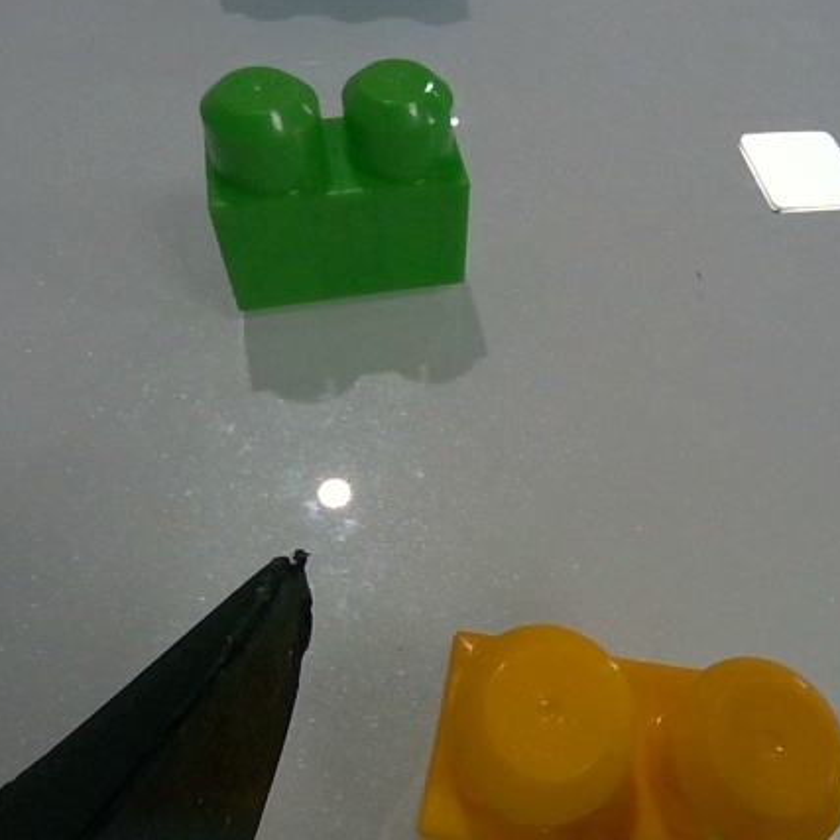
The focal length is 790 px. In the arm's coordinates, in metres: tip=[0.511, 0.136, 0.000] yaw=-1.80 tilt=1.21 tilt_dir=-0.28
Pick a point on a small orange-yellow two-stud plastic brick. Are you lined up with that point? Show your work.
Small orange-yellow two-stud plastic brick: at (636, 744)
Spot straight below the gripper: (572, 613)
Gap right in the picture ≈ 0.010 m
Gap up in the picture ≈ -0.017 m
Picture right, in the arm's axes = (cos(yaw), sin(yaw)) = (cos(-1.80), sin(-1.80)) = (-0.227, -0.974)
Picture up, in the arm's axes = (-sin(yaw), cos(yaw)) = (0.974, -0.227)
Move = gap right * picture right + gap up * picture up = 0.010 * (-0.227, -0.974) + (-0.017) * (0.974, -0.227) = (-0.019, -0.006) m
Target = tip + move = (0.511, 0.136) + (-0.019, -0.006) = (0.492, 0.130) m
Distance to move = sqrt((-0.019)^2 + (-0.006)^2) = 0.01992 m
Lined up (within 0.02 m)? 0.01992 < 0.02, so yes
